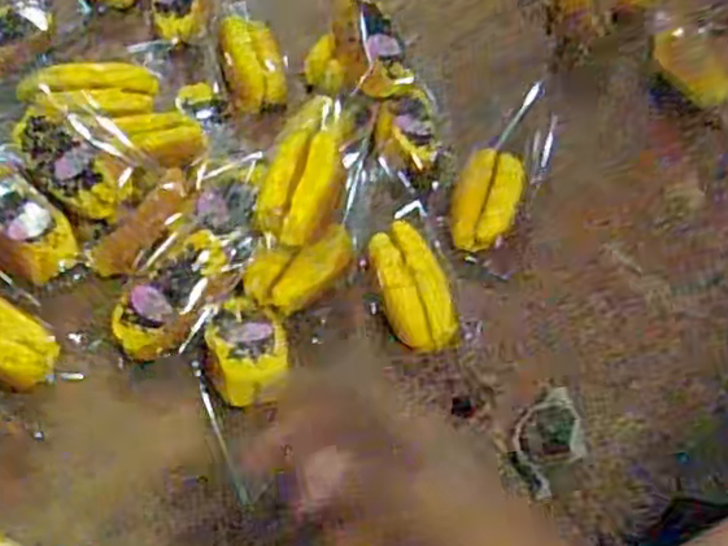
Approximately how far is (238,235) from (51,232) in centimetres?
16.7

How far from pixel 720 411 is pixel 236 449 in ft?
1.37

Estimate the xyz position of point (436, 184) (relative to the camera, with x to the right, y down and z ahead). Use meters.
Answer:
(0.073, -0.091, 0.883)

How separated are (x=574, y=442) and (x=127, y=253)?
0.41 meters

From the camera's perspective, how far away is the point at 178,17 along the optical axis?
0.94 m

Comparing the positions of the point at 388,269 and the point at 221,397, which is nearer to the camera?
the point at 221,397

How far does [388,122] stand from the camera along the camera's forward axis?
0.87 meters

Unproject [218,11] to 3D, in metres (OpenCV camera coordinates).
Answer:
(-0.173, -0.310, 0.987)

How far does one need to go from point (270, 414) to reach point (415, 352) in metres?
0.15

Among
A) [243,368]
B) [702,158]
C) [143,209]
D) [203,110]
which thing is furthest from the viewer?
[702,158]

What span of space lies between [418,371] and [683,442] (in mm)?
229

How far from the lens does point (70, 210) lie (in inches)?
27.62

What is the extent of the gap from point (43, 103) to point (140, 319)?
24.8cm

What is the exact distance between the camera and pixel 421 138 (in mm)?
887

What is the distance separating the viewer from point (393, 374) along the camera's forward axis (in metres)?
0.74

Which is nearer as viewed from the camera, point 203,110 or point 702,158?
point 203,110

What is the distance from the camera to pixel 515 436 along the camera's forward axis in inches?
27.68

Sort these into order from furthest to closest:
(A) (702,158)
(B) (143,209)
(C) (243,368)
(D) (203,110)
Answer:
(A) (702,158), (D) (203,110), (B) (143,209), (C) (243,368)

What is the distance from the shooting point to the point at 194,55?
0.95 m

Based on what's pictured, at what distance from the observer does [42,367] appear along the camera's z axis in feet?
2.19

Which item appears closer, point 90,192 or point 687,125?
point 90,192

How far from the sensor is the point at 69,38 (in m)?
0.96

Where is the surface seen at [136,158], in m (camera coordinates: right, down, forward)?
(-0.202, -0.102, 0.725)
